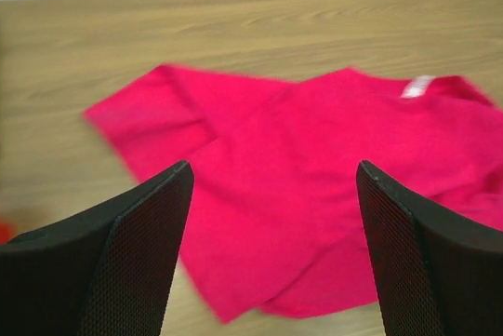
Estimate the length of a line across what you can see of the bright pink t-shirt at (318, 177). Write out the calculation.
Physical span ≈ 28.2 cm
Edges: (313, 79), (326, 313)
Span in pixels = √((326 - 313)² + (313 - 79)²) = 234 px
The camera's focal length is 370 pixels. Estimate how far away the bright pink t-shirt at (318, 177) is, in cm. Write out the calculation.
Depth = focal length · physical span / span in pixels = 370 · 28.2 / 234 = 44.6 cm
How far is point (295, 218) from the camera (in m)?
0.424
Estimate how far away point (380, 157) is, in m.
0.470
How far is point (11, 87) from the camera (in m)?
0.429
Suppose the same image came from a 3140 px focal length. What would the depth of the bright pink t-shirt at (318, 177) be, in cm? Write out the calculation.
Depth = focal length · physical span / span in pixels = 3140 · 28.2 / 234 = 378.4 cm
